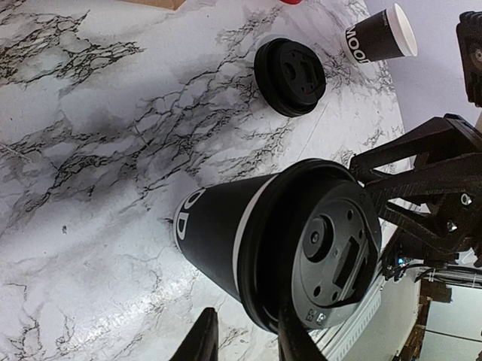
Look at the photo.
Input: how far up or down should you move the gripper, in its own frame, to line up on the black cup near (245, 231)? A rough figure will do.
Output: Up 0.03 meters.
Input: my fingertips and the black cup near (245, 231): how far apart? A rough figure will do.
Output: ~0.04 meters.
